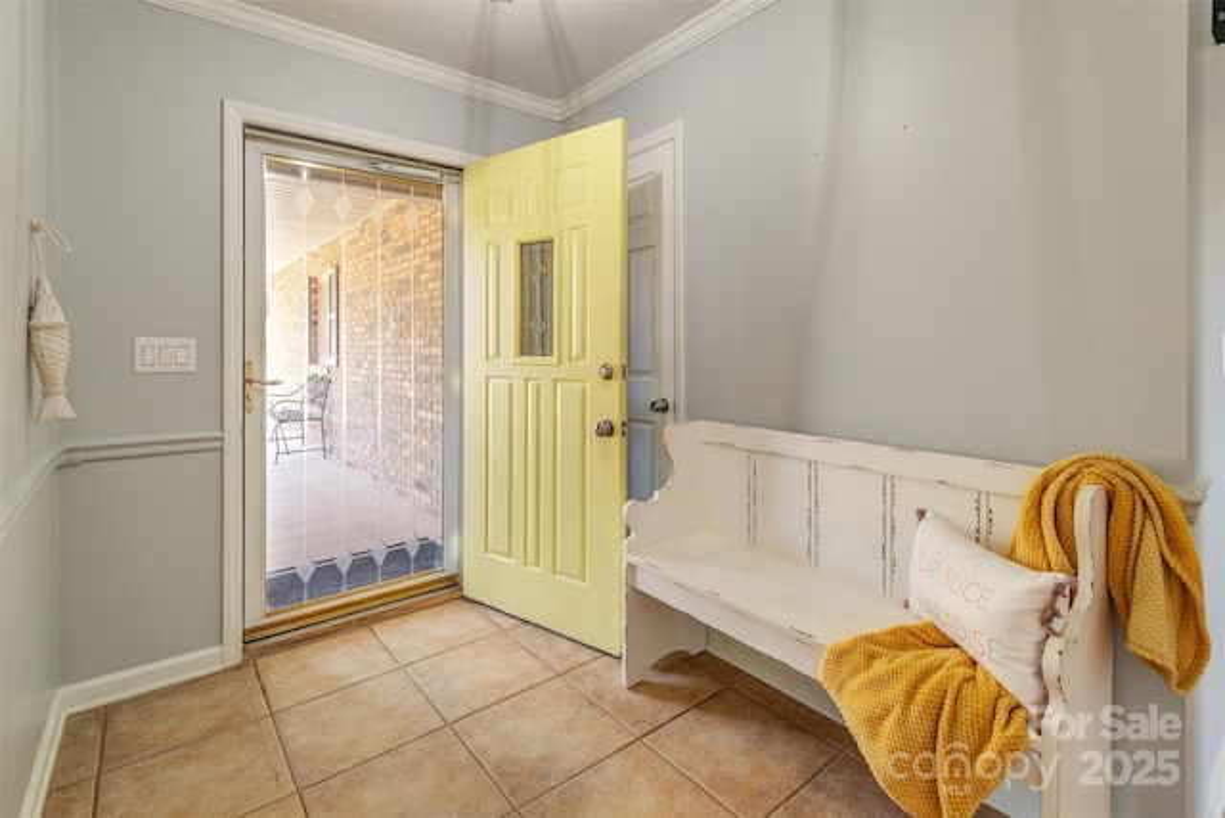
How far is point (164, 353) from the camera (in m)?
1.985
